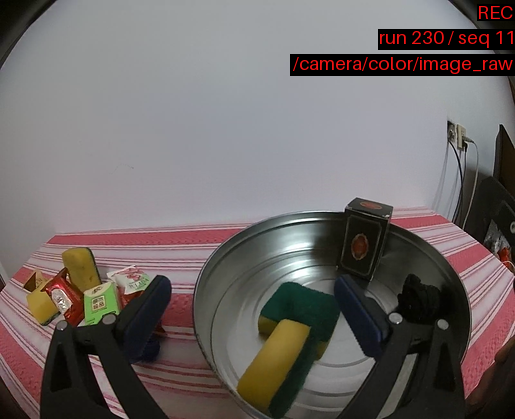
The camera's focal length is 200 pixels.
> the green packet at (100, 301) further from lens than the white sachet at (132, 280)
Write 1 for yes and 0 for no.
0
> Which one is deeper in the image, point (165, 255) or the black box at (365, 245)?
point (165, 255)
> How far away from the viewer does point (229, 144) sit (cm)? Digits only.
34.6
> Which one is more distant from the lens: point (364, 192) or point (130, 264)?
point (364, 192)
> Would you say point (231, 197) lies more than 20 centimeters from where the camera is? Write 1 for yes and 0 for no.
1
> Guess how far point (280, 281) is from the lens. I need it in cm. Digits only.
23.3
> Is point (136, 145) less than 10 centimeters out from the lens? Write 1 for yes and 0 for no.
0
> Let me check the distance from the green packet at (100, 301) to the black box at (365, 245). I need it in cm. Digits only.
31.6
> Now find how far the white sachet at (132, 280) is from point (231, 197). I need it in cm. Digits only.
24.4
